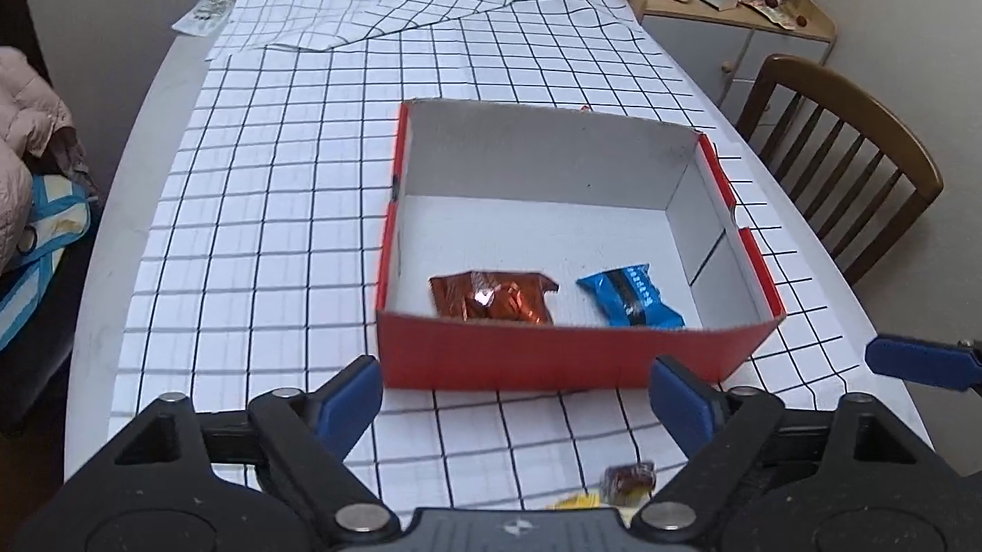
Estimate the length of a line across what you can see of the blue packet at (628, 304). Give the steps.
Physical span ≈ 4.8 cm
Endpoints: (607, 318), (655, 287)
Span in the image = √((655 - 607)² + (318 - 287)²) = 57 px
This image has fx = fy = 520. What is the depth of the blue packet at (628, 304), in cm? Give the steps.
Depth = focal length · physical span / span in the image = 520 · 4.8 / 57 = 43.8 cm
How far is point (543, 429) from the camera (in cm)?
37.2
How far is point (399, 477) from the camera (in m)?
0.330
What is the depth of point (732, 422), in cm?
8.6
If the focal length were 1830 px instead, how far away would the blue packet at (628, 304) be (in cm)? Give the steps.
Depth = focal length · physical span / span in the image = 1830 · 4.8 / 57 = 154.1 cm
